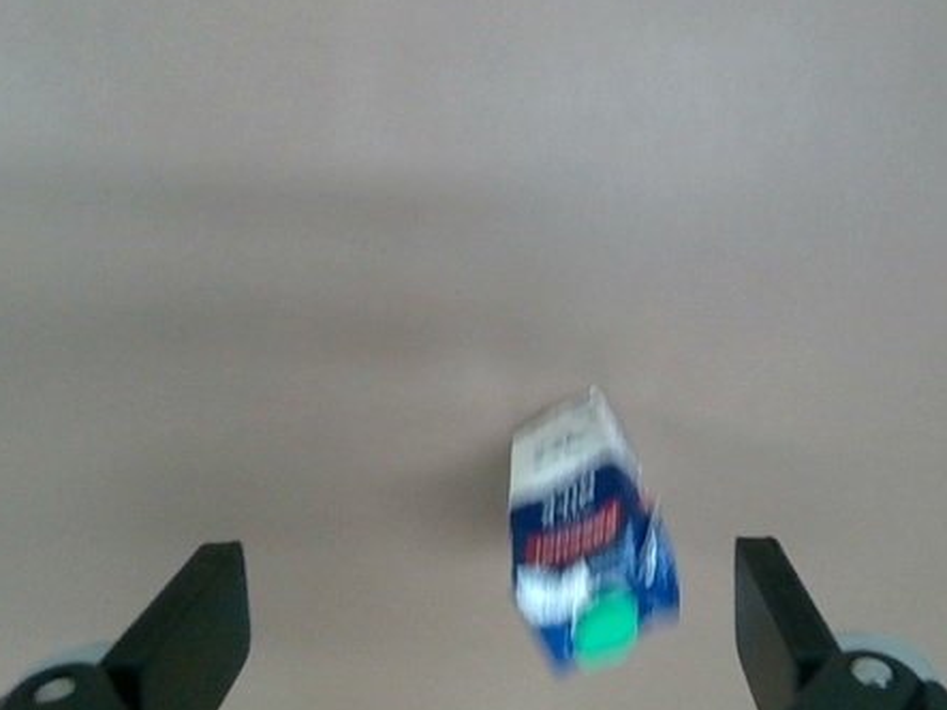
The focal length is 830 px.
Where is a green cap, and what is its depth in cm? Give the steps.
Pixel: (606, 631)
Edge pixels: (576, 629), (638, 629)
Apparent size = 638 − 576 = 62 px
True size ≈ 3.2 cm
Distance from the camera = focal length × true size ÷ apparent size = 830 × 3.2 ÷ 62 = 42.8 cm
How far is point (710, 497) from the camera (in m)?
0.619
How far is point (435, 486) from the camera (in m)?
0.608
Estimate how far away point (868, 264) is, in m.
0.600
